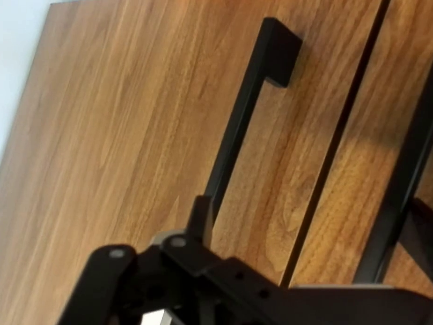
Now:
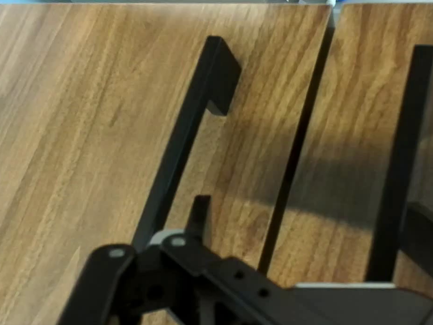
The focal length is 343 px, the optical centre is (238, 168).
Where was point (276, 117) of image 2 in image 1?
[329, 88]
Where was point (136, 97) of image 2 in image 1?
[217, 73]
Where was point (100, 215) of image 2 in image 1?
[192, 172]
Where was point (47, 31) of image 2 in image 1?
[155, 16]
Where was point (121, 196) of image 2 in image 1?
[206, 157]
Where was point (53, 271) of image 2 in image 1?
[162, 212]
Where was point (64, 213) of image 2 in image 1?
[169, 169]
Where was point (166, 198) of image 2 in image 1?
[228, 163]
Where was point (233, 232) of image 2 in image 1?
[285, 191]
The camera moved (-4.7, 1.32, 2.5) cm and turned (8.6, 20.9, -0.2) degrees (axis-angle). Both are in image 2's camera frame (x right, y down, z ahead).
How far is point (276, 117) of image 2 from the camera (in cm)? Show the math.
Same point in image 1: (329, 88)
Lens distortion: small
Without the rotation = (329, 88) rotated by (-8.6, -20.9, 0.2) degrees = (201, 143)
Parallax in x = 201 - 276 = -75 px
Pixels from centre = 201 - 238 = -37 px
Depth = (focal length * move right - pixels from centre * move ahead) / parallax = (343 * (-4.7) - (-37) * 2.5) / (-75) = (-1612.1 - (-92.5)) / (-75) = -1519.6 / (-75) = 20.3 cm
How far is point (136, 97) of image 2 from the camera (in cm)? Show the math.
Same point in image 1: (217, 73)
Lens distortion: small
Without the rotation = (217, 73) rotated by (-8.6, -20.9, 0.2) degrees = (85, 121)
Parallax in x = 85 - 136 = -51 px
Pixels from centre = 85 - 238 = -153 px
Depth = (focal length * move right - pixels from centre * move ahead) / parallax = (343 * (-4.7) - (-153) * 2.5) / (-51) = (-1612.1 - (-382.5)) / (-51) = -1229.6 / (-51) = 24.1 cm
